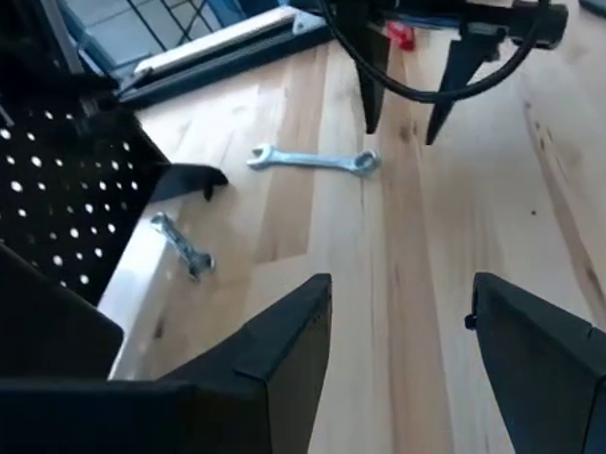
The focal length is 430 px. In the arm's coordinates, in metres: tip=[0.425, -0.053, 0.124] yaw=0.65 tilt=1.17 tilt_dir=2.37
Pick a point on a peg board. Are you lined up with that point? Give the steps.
Peg board: at (33, 195)
Spot straight below the gripper: (489, 449)
Offset right in the picture ≈ -0.258 m
Offset up in the picture ≈ 0.153 m
Picture right, in the arm's axes = (cos(yaw), sin(yaw)) = (cos(0.65), sin(0.65)) = (0.796, 0.605)
Picture up, in the arm's axes = (-sin(yaw), cos(yaw)) = (-0.605, 0.796)
Move = offset right × picture right + offset up × picture up = -0.258 × (0.796, 0.605) + 0.153 × (-0.605, 0.796) = (-0.298, -0.034) m
New position = tip + move = (0.425, -0.053) + (-0.298, -0.034) = (0.127, -0.087) m
Length of the move = √((-0.298)² + (-0.034)²) = 0.300 m
Lined up (within 0.02 m)? 0.300 ≥ 0.02, so no
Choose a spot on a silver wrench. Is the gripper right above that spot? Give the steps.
Silver wrench: at (313, 161)
Spot straight below the gripper: (489, 449)
Offset right in the picture ≈ -0.101 m
Offset up in the picture ≈ 0.234 m
Picture right, in the arm's axes = (cos(yaw), sin(yaw)) = (cos(0.65), sin(0.65)) = (0.796, 0.605)
Picture up, in the arm's axes = (-sin(yaw), cos(yaw)) = (-0.605, 0.796)
Move = offset right × picture right + offset up × picture up = -0.101 × (0.796, 0.605) + 0.234 × (-0.605, 0.796) = (-0.222, 0.125) m
New position = tip + move = (0.425, -0.053) + (-0.222, 0.125) = (0.203, 0.072) m
Length of the move = √((-0.222)² + 0.125²) = 0.255 m
Lined up (within 0.02 m)? 0.255 ≥ 0.02, so no
